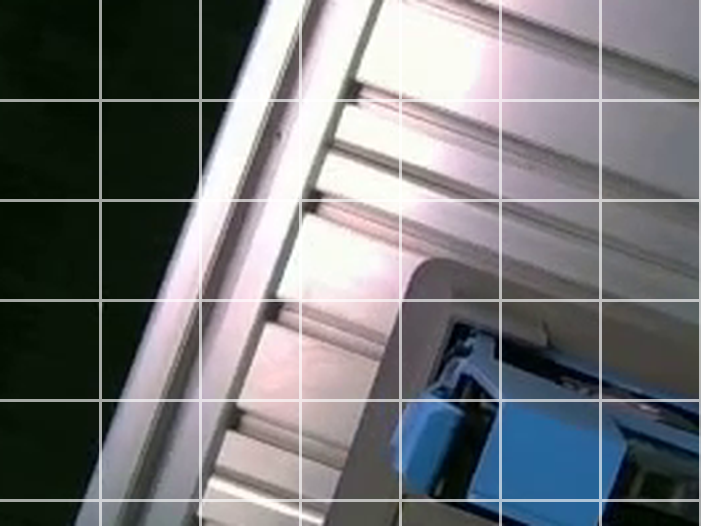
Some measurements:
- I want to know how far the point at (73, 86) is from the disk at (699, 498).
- 110.1 cm
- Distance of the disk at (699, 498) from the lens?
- 20.4 cm
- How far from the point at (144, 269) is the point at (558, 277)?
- 89.6 cm
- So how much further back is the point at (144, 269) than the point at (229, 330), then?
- 83.0 cm
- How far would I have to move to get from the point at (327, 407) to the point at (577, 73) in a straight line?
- 14.4 cm
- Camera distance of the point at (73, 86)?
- 121.0 cm
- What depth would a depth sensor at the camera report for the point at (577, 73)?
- 35.4 cm
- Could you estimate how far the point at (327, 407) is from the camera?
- 37.0 cm
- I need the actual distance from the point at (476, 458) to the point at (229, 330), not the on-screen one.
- 17.9 cm
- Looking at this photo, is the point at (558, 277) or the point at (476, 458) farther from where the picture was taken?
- The point at (558, 277)
